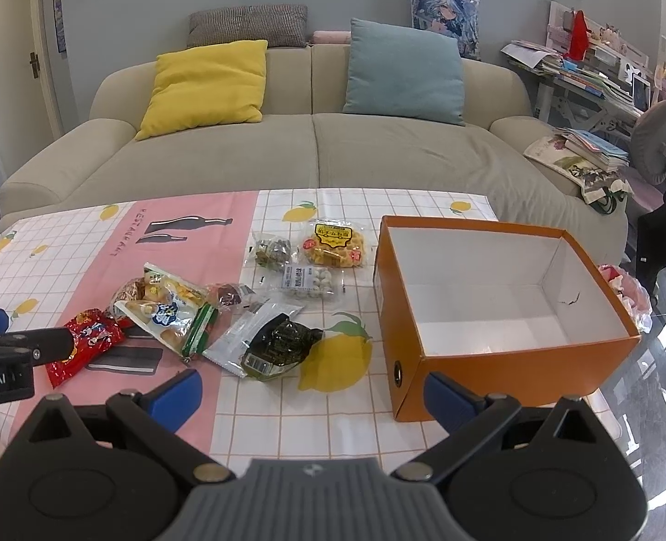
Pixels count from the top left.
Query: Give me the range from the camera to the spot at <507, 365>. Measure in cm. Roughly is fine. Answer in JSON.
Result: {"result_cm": 28}
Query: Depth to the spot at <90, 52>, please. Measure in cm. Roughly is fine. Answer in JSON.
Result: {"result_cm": 113}
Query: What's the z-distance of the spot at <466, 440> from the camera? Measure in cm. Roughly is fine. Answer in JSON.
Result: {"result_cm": 7}
